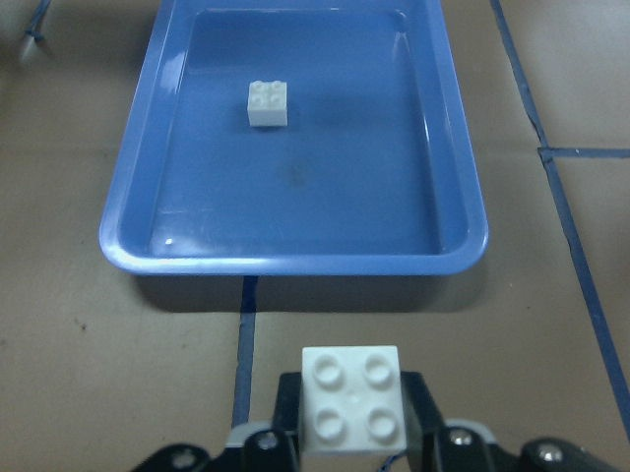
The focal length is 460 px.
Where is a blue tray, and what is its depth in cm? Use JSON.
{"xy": [361, 189], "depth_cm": 36.0}
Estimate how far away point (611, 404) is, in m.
0.280
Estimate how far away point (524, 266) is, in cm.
32.7
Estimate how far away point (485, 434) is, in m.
0.117
